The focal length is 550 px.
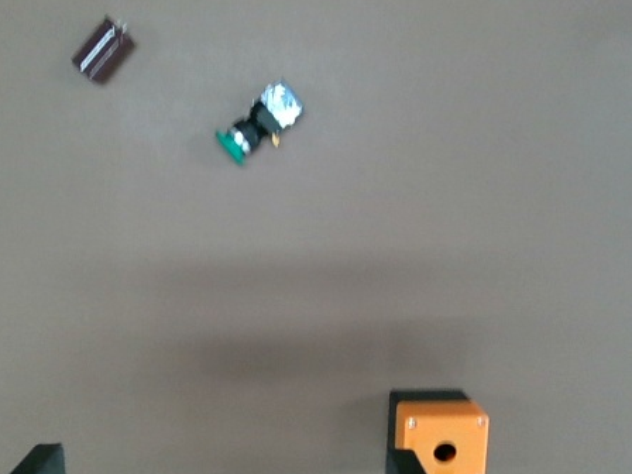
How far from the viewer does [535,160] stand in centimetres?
54.1

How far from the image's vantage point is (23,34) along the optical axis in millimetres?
478

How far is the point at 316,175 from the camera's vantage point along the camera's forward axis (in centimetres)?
52.2

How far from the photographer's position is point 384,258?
0.539m

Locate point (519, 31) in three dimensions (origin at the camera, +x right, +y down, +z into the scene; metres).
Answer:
(0.185, -0.187, 0.523)

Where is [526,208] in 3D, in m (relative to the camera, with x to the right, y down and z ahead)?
(0.202, -0.027, 0.546)

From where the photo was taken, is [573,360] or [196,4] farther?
[573,360]

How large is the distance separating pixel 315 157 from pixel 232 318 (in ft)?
0.576

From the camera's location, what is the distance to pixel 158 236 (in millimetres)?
514

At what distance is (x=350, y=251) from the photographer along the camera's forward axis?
0.535 meters

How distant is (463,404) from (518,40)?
1.127 feet

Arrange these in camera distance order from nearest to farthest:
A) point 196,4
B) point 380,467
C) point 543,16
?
point 196,4, point 543,16, point 380,467

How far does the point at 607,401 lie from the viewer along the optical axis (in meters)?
0.582

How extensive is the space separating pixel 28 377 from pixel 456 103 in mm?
495

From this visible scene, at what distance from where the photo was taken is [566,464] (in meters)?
0.588

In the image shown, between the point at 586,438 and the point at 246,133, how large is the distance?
0.469 metres

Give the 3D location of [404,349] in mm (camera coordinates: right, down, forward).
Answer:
(88, 113, 554)

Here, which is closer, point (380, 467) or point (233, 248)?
point (233, 248)

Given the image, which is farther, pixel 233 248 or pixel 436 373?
pixel 436 373

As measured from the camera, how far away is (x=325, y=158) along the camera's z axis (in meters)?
0.521

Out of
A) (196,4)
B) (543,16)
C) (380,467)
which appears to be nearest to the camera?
(196,4)

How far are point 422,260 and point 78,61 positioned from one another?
1.198ft

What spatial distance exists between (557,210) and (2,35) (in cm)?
54.6
